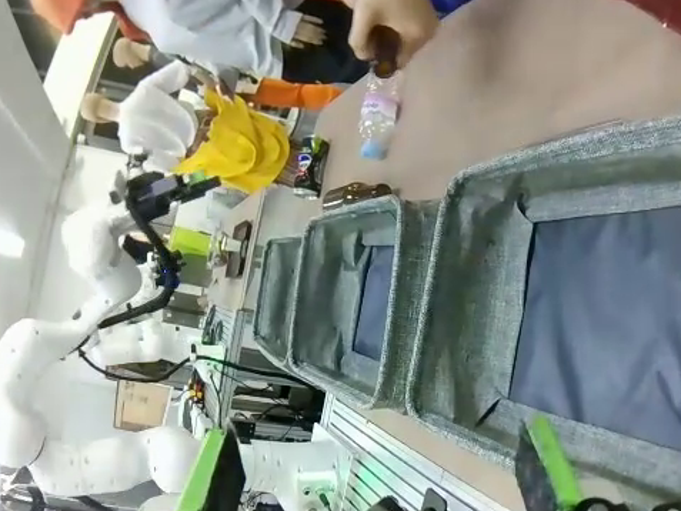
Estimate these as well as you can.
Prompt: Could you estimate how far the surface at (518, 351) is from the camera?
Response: 42.3 cm

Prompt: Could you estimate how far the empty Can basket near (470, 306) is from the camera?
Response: 46.0 cm

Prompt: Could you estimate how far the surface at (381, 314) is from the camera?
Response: 69.0 cm

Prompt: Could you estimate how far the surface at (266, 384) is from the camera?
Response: 265.1 cm

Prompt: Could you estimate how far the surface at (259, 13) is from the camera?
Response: 119.5 cm

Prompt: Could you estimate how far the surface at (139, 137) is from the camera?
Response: 236.7 cm

